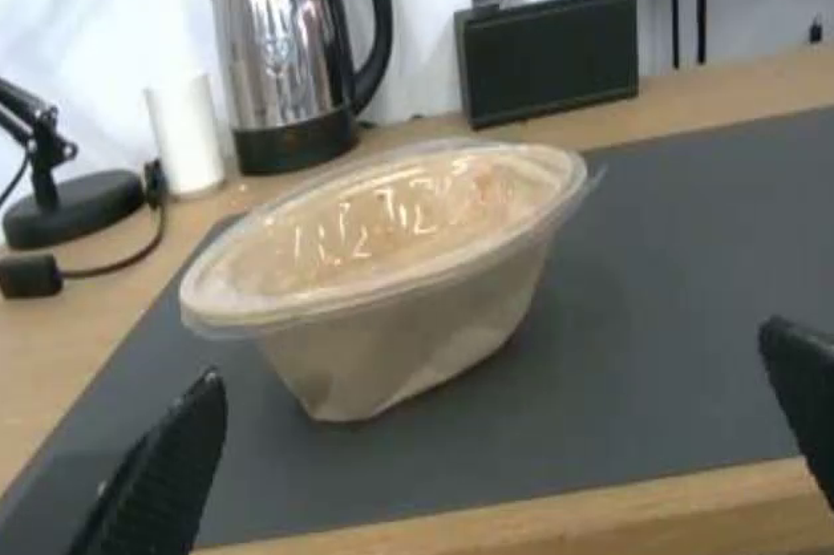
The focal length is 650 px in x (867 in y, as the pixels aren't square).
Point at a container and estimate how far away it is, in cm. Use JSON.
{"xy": [389, 310], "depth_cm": 27.5}
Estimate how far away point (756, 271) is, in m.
0.366
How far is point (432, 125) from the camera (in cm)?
83.2
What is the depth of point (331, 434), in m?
0.314
